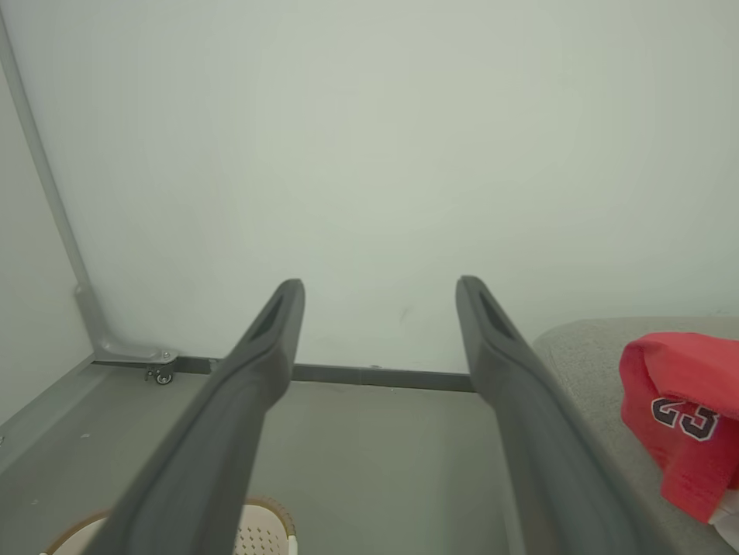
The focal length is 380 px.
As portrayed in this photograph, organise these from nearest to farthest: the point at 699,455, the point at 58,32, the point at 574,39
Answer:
the point at 699,455
the point at 574,39
the point at 58,32

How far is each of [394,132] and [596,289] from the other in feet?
1.48

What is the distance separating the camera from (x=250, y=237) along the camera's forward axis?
0.79 meters

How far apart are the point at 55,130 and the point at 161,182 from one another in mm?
244

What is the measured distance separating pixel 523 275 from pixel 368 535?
20.06 inches

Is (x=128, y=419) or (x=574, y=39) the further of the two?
(x=128, y=419)

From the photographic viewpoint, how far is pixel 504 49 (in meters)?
0.59

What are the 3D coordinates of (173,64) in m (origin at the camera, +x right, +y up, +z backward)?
(-0.341, 0.369, -0.686)

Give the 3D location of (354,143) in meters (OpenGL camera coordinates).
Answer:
(-0.026, 0.227, -0.682)

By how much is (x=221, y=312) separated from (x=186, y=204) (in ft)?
0.80

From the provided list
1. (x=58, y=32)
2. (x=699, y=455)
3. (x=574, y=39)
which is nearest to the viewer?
(x=699, y=455)

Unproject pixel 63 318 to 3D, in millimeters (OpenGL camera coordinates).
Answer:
(-682, -90, -832)

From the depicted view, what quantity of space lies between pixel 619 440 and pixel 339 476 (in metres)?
0.50

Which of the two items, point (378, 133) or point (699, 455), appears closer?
point (699, 455)

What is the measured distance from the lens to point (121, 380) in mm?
930

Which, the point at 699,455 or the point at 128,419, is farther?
the point at 128,419

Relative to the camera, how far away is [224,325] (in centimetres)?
88.4

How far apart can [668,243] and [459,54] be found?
0.46m

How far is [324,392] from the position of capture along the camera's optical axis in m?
0.86

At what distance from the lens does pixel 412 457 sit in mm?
692

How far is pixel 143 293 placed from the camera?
886 mm

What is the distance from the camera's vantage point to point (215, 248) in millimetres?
809

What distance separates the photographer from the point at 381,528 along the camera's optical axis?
1.880ft
